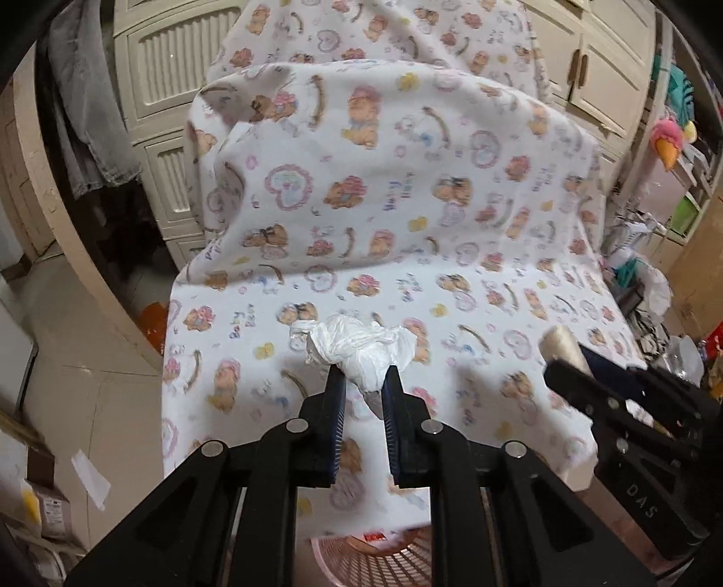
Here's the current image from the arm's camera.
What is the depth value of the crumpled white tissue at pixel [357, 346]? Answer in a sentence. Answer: It's roughly 12.6 centimetres from the lens.
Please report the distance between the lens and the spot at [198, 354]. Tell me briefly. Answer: Looks like 21.4 centimetres.
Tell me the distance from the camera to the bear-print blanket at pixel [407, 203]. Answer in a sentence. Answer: It's roughly 23.1 centimetres from the lens.
